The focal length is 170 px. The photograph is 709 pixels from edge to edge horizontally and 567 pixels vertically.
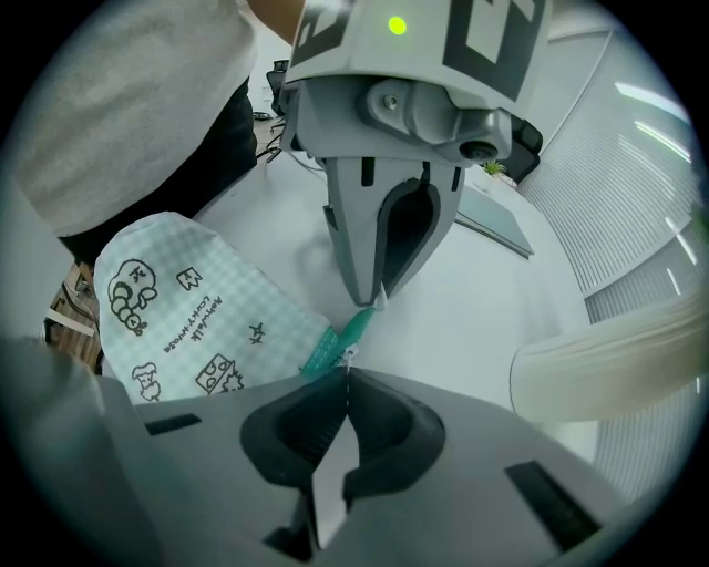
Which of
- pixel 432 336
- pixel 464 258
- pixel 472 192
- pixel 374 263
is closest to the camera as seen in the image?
pixel 374 263

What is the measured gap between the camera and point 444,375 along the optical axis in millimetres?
121

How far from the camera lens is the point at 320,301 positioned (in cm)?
13.3

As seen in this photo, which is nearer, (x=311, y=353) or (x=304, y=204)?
(x=311, y=353)

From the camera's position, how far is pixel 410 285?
0.158 m

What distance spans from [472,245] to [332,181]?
0.780 ft

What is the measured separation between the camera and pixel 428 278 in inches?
6.52

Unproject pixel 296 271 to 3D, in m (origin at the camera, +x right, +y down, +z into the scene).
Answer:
(-0.049, -0.012, 0.142)

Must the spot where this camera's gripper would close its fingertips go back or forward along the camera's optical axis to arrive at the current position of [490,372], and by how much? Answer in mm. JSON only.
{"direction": "forward", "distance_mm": 21}

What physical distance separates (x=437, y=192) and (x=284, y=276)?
12.9 centimetres

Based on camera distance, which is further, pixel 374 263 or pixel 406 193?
pixel 374 263

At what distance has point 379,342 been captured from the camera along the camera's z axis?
0.416 ft

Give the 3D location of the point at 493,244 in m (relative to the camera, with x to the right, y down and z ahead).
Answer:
(0.239, -0.071, 0.229)

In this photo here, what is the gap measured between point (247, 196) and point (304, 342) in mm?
203

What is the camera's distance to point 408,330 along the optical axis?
135mm

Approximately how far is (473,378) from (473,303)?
0.079 metres

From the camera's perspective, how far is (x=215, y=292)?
0.095 meters

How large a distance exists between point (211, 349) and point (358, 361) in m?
0.098

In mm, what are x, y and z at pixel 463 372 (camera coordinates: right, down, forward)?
(101, 78, 125)

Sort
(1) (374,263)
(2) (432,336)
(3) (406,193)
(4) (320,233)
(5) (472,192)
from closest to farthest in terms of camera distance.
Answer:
(3) (406,193) → (1) (374,263) → (2) (432,336) → (4) (320,233) → (5) (472,192)

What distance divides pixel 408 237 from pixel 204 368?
153 millimetres

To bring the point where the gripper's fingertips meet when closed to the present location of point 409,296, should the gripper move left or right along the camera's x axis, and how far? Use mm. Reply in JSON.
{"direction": "right", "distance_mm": 61}

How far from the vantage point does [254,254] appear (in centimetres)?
14.3

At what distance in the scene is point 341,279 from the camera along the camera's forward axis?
146 millimetres

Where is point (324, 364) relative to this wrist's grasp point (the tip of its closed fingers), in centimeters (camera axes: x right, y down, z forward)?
(-1.2, 0.1, 0.1)

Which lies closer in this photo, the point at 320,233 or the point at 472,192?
the point at 320,233

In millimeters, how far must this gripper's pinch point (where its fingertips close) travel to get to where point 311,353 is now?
24
